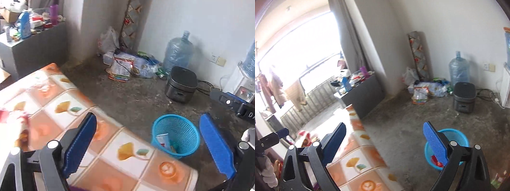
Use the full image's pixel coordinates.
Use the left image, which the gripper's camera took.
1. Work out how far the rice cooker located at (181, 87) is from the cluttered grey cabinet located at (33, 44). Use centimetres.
113.9 cm
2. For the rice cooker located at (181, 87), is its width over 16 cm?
Yes
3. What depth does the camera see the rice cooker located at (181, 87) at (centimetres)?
109.9 cm
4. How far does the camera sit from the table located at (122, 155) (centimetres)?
28.0 cm
